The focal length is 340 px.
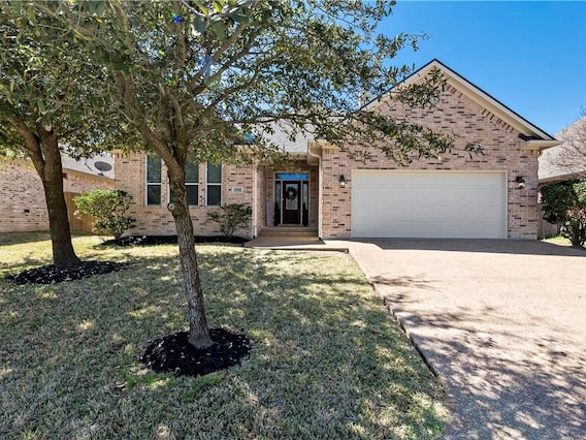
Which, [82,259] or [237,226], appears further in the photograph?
[237,226]

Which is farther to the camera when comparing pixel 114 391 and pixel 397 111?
pixel 397 111

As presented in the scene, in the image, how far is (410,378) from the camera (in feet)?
9.63

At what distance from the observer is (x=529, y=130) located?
1131cm

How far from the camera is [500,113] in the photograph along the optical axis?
37.1 ft

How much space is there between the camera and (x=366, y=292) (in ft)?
18.4

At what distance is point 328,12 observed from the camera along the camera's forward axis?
13.2 feet

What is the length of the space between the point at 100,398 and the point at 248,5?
317 cm

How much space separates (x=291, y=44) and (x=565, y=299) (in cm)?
545

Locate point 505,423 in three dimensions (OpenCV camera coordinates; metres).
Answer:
(1.49, 1.43, 2.33)

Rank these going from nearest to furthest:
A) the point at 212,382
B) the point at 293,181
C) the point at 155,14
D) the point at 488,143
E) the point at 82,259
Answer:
the point at 155,14, the point at 212,382, the point at 82,259, the point at 488,143, the point at 293,181

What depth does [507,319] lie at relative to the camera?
426 cm

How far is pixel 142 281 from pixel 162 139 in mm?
3964

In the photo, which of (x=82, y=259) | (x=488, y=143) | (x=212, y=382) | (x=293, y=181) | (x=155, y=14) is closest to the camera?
(x=155, y=14)

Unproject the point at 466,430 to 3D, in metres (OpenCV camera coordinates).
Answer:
(1.19, 1.43, 2.27)

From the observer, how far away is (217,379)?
9.95ft

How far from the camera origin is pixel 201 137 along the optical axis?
203 inches

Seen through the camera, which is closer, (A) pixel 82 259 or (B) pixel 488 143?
(A) pixel 82 259

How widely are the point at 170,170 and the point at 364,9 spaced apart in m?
2.89

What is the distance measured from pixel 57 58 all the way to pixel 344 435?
11.4 ft

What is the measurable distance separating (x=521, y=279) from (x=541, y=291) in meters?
0.87

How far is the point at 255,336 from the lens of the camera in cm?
398

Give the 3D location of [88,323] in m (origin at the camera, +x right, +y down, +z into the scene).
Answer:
(-2.62, 1.33, 4.48)
